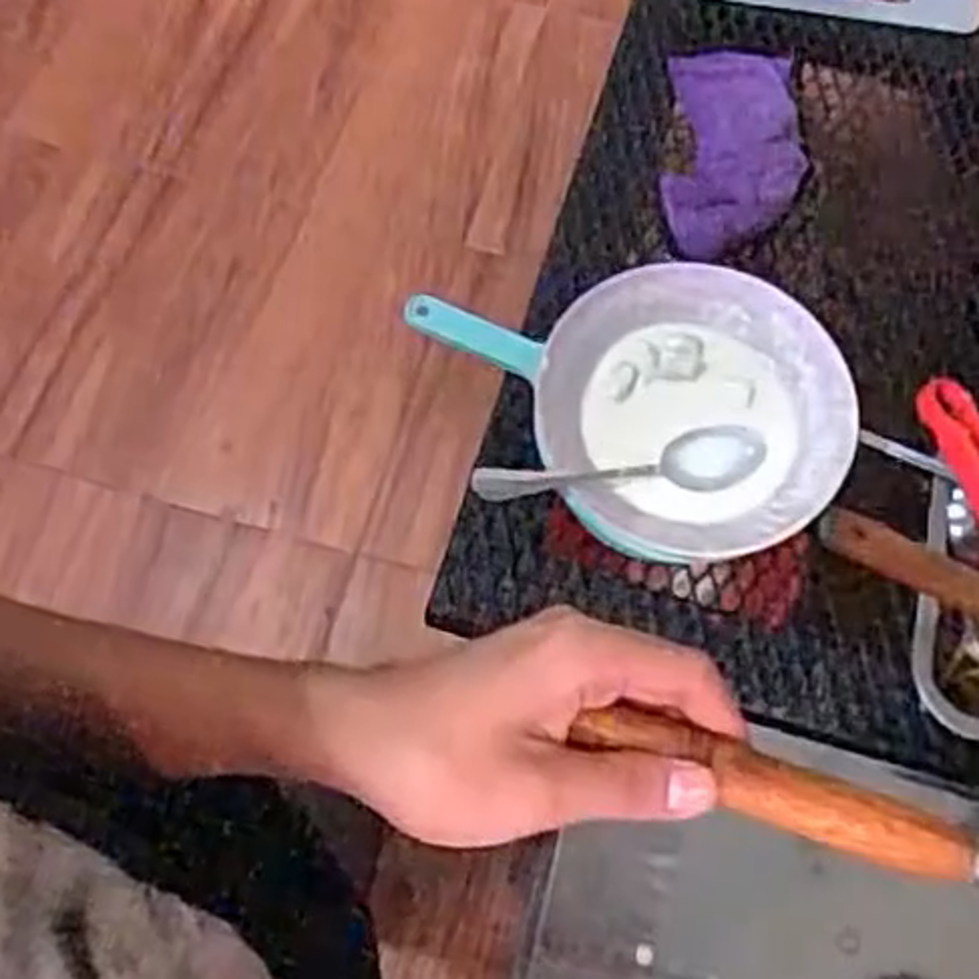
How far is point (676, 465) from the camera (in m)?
0.767
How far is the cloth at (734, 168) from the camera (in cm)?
99.7
